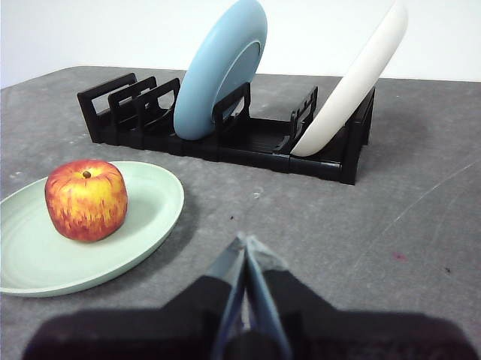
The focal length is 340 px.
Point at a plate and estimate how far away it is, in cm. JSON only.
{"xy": [43, 264], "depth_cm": 30.9}
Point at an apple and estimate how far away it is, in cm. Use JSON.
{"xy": [86, 191], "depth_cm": 29.2}
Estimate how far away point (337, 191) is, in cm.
37.7
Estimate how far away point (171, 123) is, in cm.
53.7
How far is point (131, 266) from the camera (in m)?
0.282
